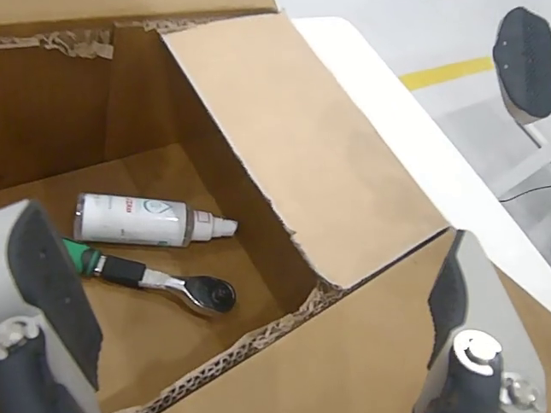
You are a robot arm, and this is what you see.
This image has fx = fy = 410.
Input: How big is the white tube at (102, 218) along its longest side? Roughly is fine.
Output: close to 6 inches
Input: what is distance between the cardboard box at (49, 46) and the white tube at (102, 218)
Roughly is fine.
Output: They're about 5 inches apart.
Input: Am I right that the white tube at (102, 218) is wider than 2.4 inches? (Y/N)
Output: N
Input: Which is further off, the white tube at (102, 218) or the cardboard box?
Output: The farther one is the white tube.
